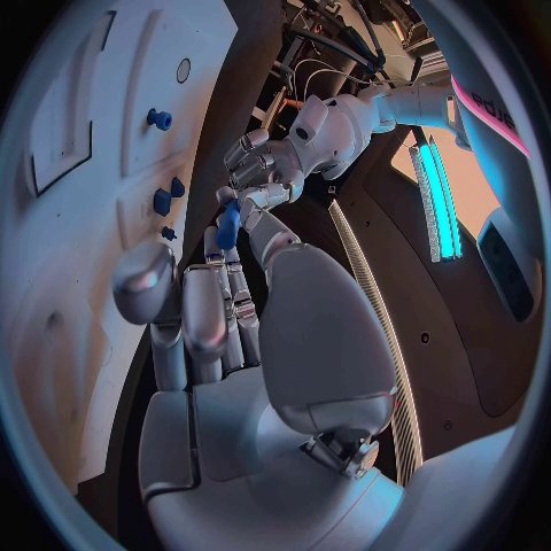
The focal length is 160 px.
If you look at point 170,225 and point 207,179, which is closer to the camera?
point 170,225

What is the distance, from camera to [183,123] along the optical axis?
135 mm

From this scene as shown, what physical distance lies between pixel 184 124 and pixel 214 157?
0.22 meters

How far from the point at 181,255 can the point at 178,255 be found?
0.04 metres

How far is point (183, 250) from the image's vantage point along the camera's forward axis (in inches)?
15.09

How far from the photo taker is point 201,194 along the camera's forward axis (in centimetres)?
37.1

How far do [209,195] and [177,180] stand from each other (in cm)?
31.3

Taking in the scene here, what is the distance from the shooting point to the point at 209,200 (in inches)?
19.33

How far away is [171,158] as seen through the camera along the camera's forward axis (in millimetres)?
149

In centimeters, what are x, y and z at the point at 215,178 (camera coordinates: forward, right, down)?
(43.7, -18.1, -24.6)

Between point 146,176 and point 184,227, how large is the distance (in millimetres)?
205

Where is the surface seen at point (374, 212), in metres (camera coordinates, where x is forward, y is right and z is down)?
(1.898, 1.503, -0.724)

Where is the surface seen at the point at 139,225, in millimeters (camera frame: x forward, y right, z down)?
(136, -153, -45)

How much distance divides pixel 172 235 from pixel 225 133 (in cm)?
28.0

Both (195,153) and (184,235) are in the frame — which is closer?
(195,153)

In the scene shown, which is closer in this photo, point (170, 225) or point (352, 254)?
point (170, 225)

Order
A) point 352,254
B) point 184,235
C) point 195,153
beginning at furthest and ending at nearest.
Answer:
1. point 352,254
2. point 184,235
3. point 195,153

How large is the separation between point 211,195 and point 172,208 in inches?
12.35

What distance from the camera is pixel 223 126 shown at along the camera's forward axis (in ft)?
0.93

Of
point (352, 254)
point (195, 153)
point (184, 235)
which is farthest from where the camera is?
point (352, 254)

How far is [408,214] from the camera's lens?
132.1 centimetres

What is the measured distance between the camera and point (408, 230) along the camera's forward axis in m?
1.29

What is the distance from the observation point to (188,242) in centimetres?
42.0
